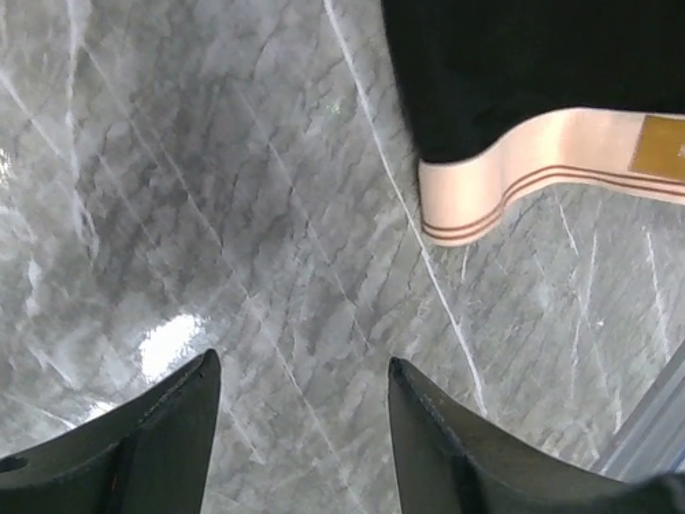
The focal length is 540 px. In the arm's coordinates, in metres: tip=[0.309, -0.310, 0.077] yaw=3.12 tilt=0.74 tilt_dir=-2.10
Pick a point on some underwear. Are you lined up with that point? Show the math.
Underwear: pixel (619, 81)
Spot straight below the gripper: (242, 310)
Gap right in the image ≈ 0.159 m
Gap up in the image ≈ 0.091 m
Image right, in the arm's axes = (cos(yaw), sin(yaw)) = (cos(3.12), sin(3.12)) = (-1.000, 0.022)
Image up, in the arm's axes = (-sin(yaw), cos(yaw)) = (-0.022, -1.000)
Move = gap right × image right + gap up × image up = 0.159 × (-1.000, 0.022) + 0.091 × (-0.022, -1.000) = (-0.161, -0.088) m
Target = tip + move = (0.309, -0.310) + (-0.161, -0.088) = (0.148, -0.398) m
Length of the move = √((-0.161)² + (-0.088)²) = 0.183 m
Lined up (within 0.02 m)? 0.183 ≥ 0.02, so no
